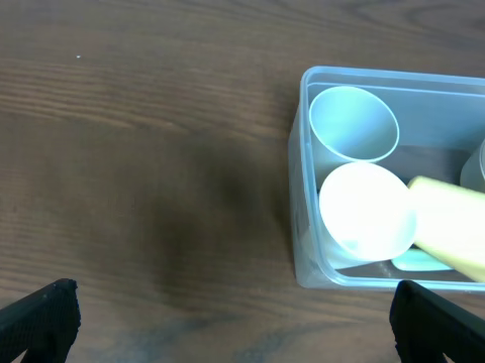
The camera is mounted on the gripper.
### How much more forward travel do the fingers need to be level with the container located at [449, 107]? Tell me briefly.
26.1cm from the fingertips.

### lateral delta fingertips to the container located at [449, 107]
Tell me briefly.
Approximately 22.0cm right.

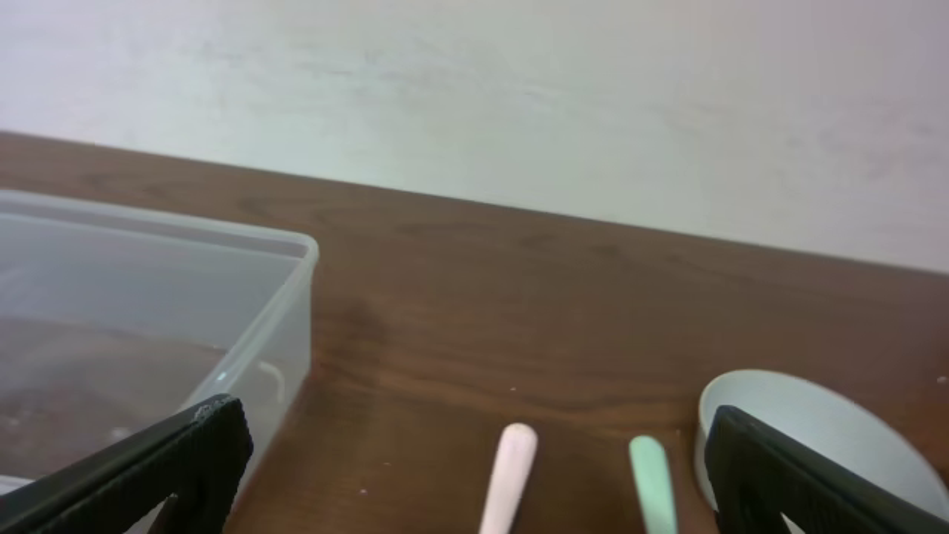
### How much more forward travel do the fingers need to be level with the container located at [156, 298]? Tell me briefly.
22.9cm from the fingertips.

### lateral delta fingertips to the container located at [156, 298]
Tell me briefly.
Approximately 22.7cm left.

